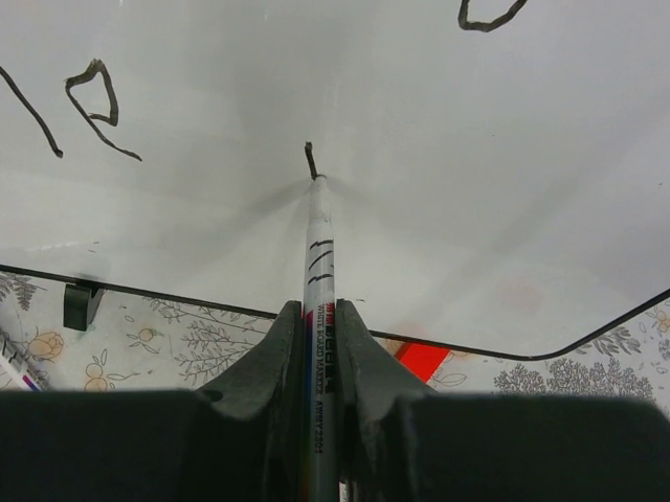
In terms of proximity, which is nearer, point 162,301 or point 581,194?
point 581,194

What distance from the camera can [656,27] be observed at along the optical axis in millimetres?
132

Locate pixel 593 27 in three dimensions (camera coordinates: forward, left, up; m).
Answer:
(0.133, -0.075, 0.065)

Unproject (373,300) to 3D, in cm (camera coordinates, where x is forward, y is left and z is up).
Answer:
(26.6, -2.2, -2.9)

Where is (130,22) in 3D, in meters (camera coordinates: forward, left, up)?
(0.136, 0.063, 0.070)

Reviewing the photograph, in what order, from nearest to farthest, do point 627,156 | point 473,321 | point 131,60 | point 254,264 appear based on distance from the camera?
1. point 131,60
2. point 627,156
3. point 254,264
4. point 473,321

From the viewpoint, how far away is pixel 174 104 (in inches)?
6.30

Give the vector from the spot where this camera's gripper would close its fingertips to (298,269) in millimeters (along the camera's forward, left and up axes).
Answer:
(95, 14, 10)

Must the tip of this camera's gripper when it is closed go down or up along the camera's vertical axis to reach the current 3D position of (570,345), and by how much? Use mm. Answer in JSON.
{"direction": "down", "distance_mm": 42}

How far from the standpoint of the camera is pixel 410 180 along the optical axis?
7.33 inches

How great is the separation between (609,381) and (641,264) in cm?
18.8

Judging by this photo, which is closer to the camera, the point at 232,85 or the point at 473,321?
the point at 232,85

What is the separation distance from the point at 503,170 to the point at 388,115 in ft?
0.17

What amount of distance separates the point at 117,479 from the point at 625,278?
0.865 feet

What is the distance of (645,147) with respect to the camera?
167 millimetres

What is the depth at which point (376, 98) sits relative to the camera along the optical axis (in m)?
0.15

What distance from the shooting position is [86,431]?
30 mm

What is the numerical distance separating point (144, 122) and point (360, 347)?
4.87 inches

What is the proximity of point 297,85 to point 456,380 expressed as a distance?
0.841 feet

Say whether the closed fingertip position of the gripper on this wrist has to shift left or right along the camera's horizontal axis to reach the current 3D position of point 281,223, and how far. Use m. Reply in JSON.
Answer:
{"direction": "left", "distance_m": 0.020}

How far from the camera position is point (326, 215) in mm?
165

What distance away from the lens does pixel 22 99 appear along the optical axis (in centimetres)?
16.0

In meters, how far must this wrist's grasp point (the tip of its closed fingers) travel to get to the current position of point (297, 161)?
0.07

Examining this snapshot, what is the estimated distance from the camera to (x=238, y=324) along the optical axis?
0.981 feet

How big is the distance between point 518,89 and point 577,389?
29.4cm

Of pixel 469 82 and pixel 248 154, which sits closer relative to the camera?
pixel 469 82

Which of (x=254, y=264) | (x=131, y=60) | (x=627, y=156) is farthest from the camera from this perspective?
(x=254, y=264)
